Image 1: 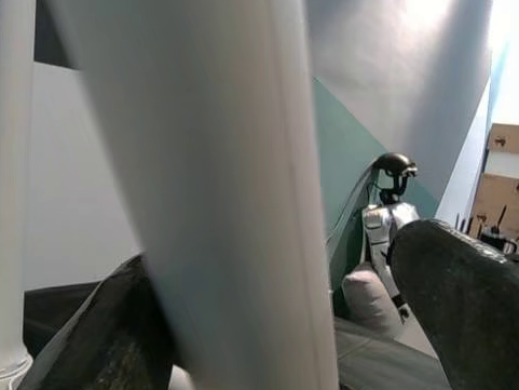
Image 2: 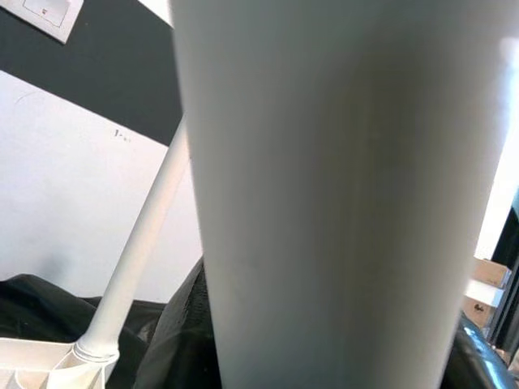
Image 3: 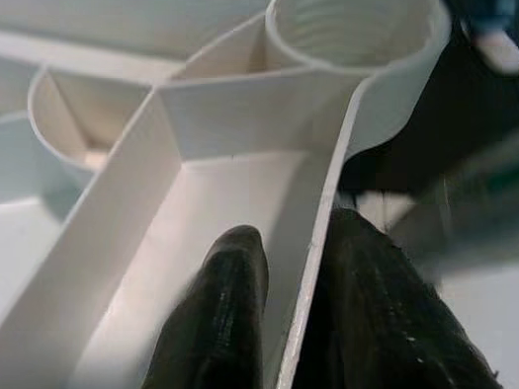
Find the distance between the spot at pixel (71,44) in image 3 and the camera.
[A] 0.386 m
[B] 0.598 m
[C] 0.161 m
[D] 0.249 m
[C]
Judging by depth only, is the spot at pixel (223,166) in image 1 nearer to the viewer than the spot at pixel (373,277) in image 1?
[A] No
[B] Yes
[B]
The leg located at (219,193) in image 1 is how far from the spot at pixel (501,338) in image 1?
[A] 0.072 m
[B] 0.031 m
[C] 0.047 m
[C]
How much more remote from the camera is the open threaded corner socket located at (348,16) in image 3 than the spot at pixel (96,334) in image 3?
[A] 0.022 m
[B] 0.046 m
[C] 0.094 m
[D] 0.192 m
[A]
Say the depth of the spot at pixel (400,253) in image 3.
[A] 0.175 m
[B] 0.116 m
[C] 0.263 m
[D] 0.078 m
[D]
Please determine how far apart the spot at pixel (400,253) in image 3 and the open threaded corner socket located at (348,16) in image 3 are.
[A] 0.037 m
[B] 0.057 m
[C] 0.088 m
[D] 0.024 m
[C]
